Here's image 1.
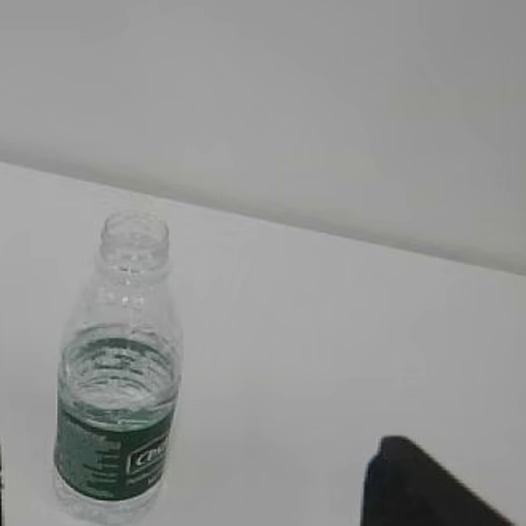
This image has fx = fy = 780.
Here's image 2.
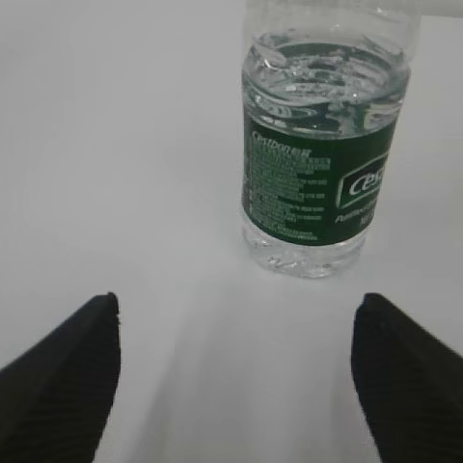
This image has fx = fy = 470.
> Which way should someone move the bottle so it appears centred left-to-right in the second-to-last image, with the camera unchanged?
Right
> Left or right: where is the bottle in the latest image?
Right
